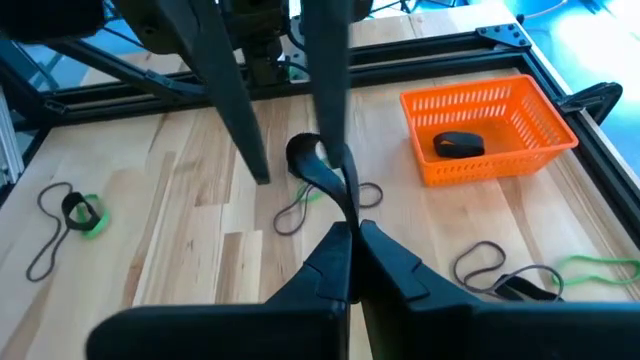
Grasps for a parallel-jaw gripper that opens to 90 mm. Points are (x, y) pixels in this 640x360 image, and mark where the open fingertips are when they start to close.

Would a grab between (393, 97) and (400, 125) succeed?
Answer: No

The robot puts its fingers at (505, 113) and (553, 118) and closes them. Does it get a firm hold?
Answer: Yes

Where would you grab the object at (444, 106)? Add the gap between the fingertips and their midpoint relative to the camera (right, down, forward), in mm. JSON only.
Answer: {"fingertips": [[490, 152], [512, 191]], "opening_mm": 52, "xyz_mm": [180, -10, 336]}

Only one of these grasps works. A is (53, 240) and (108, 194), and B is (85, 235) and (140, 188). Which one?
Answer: A

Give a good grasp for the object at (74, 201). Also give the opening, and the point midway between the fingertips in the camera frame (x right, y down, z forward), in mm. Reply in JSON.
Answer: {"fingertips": [[60, 234], [104, 202]], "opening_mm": 57, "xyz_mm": [-297, 46, 391]}

